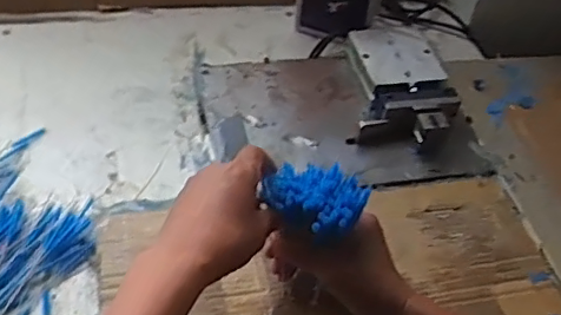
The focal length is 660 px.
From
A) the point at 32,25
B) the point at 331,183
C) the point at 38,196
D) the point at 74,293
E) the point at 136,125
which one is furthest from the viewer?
the point at 32,25

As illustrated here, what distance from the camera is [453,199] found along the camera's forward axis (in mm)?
746

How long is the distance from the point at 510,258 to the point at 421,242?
94mm

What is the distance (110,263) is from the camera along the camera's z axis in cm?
64.6

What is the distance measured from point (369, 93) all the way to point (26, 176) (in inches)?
16.45

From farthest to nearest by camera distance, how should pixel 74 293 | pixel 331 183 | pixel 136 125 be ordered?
pixel 136 125
pixel 74 293
pixel 331 183

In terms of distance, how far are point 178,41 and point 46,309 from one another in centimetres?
44.0

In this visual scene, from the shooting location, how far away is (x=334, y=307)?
2.022 ft

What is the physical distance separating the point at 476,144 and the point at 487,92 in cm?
11.3

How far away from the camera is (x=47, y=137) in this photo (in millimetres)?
767

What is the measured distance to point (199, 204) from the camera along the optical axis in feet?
1.602

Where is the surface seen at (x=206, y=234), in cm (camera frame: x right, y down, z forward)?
(-5.3, 5.5, 47.1)

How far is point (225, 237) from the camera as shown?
481 mm

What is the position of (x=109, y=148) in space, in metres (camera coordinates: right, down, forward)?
(-0.205, -0.011, 0.782)

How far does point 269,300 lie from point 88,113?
33.7 cm

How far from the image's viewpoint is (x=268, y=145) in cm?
77.7

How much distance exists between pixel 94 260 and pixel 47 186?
11.6 centimetres

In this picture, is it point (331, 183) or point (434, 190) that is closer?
point (331, 183)

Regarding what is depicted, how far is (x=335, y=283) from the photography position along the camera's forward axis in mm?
593

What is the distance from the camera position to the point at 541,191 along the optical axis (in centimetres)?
76.1

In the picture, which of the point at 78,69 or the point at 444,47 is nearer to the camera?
the point at 78,69

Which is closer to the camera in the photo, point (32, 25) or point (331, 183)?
point (331, 183)

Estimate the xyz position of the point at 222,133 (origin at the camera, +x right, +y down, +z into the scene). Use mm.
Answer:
(-69, -28, 779)
